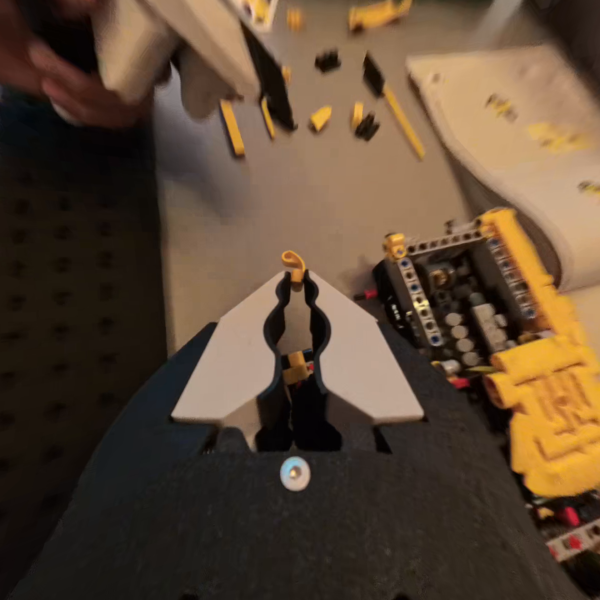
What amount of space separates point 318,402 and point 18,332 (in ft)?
0.58

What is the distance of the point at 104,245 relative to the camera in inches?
6.30

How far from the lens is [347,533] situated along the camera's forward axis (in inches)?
1.66

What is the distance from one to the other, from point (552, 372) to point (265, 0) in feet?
1.37

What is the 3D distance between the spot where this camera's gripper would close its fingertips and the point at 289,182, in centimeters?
10.3

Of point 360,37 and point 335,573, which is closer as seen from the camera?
point 335,573

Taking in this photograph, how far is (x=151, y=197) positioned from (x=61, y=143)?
0.07 m

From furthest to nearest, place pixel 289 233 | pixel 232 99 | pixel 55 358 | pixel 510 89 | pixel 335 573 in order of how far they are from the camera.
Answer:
1. pixel 510 89
2. pixel 232 99
3. pixel 289 233
4. pixel 55 358
5. pixel 335 573

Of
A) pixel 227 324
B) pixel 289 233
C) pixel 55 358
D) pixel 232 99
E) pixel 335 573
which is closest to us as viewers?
pixel 335 573

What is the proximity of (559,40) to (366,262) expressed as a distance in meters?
0.39

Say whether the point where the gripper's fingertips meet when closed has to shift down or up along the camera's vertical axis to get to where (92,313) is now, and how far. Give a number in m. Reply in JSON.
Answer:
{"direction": "down", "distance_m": 0.023}

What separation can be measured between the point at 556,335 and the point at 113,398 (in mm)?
234

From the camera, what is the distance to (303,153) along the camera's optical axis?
0.727 feet

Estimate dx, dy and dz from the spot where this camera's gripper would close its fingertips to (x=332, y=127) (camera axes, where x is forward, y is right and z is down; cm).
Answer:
(8.1, 3.0, -14.4)

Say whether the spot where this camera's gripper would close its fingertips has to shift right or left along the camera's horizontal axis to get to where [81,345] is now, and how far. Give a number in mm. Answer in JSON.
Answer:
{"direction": "left", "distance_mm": 123}

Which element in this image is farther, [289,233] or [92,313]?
[289,233]

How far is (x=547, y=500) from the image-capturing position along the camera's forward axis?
0.13 m

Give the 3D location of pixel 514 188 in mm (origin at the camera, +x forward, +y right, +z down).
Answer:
(204, 174, -90)

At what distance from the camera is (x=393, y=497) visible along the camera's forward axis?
0.152 feet

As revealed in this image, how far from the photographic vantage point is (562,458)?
0.11 meters

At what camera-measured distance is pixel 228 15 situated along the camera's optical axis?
3.68 inches

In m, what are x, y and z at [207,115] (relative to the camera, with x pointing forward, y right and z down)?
(0.154, -0.057, -0.113)

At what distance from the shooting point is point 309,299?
0.414 feet

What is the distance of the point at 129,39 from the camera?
0.338ft

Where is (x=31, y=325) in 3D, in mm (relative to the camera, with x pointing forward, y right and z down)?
(143, -152, 15)

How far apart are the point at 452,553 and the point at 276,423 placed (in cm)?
13.1

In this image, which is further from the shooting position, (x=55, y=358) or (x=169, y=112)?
(x=169, y=112)
